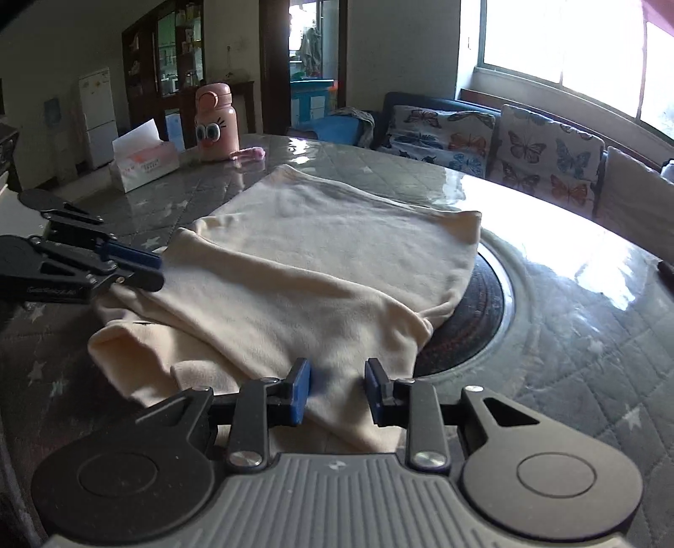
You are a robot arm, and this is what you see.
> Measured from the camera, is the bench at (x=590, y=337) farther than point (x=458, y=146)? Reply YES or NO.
NO
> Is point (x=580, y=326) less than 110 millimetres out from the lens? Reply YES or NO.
NO
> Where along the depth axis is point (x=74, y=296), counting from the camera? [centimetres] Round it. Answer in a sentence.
The camera is separated from point (x=74, y=296) by 15 centimetres.
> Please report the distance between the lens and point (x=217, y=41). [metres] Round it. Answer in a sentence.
The depth of point (x=217, y=41) is 2.15 metres.
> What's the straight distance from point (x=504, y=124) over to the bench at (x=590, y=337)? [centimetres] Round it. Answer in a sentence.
Between point (x=504, y=124) and the bench at (x=590, y=337), the distance is 161 centimetres.
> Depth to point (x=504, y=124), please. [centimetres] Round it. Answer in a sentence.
Measured from the camera, point (x=504, y=124) is 133 centimetres away.
